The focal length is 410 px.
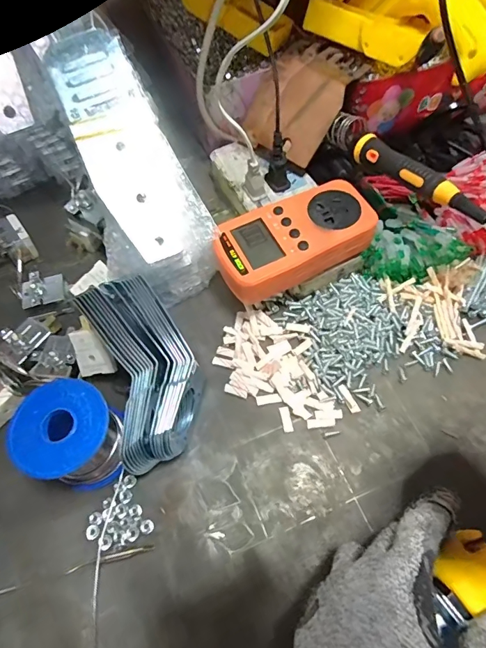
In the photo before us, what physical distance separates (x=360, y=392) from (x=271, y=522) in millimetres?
118

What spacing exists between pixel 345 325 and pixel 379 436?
0.307 ft

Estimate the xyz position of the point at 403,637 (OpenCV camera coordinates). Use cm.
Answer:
(6.8, 13.3, 17.3)

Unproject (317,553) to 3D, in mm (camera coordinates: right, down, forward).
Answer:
(50, 154, 273)

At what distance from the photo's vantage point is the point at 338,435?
1.015 ft

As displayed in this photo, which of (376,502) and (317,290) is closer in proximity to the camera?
(376,502)

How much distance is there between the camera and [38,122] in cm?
34.1

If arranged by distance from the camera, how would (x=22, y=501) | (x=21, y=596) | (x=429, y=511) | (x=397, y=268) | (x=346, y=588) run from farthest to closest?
(x=397, y=268) > (x=22, y=501) > (x=21, y=596) > (x=429, y=511) > (x=346, y=588)

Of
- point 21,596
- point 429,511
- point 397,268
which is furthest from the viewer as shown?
point 397,268

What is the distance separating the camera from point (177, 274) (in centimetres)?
34.8

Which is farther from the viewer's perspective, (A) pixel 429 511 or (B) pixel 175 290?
(B) pixel 175 290

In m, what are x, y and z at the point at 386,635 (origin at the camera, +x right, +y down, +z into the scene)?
(0.061, 0.133, 0.174)

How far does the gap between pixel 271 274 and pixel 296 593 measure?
21.7cm

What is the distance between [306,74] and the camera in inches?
14.97

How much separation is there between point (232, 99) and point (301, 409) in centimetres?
30.7

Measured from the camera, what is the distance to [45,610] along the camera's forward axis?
0.859 ft

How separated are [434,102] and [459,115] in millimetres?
37

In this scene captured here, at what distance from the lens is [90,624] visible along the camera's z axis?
254mm

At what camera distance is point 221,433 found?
0.315 meters

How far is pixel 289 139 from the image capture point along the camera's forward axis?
1.278 ft

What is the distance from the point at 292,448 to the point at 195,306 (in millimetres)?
151

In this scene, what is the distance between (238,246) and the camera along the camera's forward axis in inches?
12.53

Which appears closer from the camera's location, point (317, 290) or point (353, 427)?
point (353, 427)
